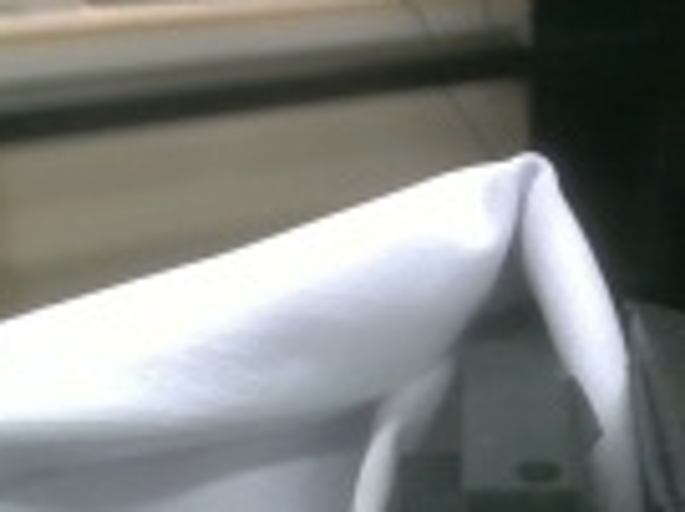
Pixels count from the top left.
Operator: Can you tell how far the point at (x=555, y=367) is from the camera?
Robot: 95 millimetres
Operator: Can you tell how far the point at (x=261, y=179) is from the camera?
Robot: 1659 millimetres
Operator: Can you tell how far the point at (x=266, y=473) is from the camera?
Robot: 119 millimetres
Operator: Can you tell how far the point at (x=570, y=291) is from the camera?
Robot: 103 millimetres
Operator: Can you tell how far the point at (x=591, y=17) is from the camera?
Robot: 1448 millimetres
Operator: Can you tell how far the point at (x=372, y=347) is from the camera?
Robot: 113 millimetres
